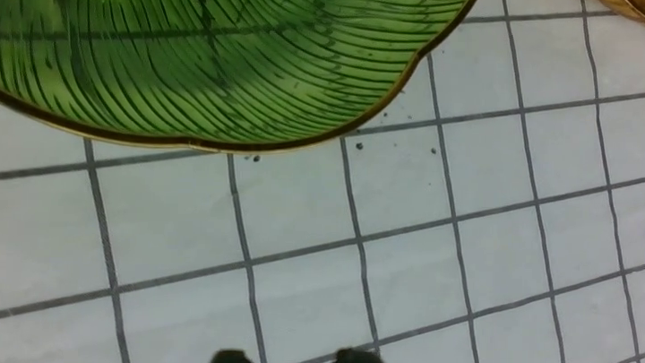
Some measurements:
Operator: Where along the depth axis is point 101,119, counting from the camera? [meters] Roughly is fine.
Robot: In this image, the depth of point 101,119 is roughly 0.23 m.
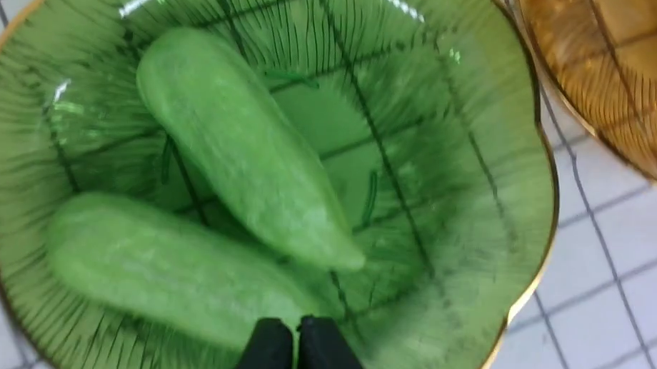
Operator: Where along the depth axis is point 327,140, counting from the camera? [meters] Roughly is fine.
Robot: In this image, the depth of point 327,140 is roughly 0.32 m.
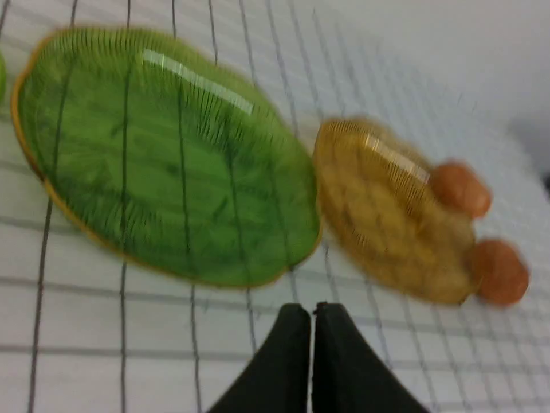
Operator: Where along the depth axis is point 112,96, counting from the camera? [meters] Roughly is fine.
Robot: In this image, the depth of point 112,96 is roughly 0.42 m.
